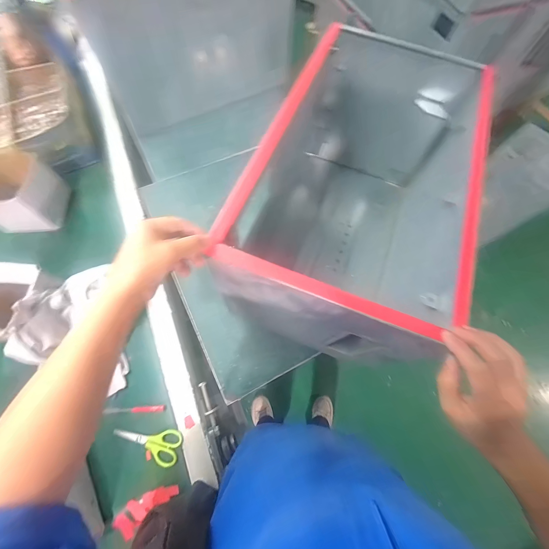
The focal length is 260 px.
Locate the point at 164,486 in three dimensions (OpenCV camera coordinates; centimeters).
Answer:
(-19.6, 37.9, 46.1)

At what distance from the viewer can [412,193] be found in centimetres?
60.2

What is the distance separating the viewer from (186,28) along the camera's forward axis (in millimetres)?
711

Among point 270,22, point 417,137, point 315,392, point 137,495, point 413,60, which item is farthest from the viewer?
point 315,392

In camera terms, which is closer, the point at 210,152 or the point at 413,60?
the point at 413,60

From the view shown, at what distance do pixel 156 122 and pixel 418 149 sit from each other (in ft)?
2.55

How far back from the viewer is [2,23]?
2.213 ft

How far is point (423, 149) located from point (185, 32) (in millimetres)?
715

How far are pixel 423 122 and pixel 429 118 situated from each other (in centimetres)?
2.0

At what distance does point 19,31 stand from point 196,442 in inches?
44.45

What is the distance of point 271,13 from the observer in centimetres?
73.0

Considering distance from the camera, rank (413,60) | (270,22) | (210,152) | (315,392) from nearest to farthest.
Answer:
(413,60)
(270,22)
(210,152)
(315,392)

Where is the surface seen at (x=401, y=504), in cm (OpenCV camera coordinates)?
(11.1, 20.2, 22.6)

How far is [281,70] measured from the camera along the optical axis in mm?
813

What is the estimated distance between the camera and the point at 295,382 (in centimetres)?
118.8

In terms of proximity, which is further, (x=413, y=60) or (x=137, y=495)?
(x=413, y=60)

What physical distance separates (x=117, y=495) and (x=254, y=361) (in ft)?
1.05

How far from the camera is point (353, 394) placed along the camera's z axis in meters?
1.45

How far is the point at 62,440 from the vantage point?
0.20 m

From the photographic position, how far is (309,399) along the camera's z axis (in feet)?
3.84

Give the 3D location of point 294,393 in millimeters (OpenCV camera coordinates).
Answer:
(91, 543, 1174)

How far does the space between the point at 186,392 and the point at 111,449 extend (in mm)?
152

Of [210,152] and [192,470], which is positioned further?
[210,152]
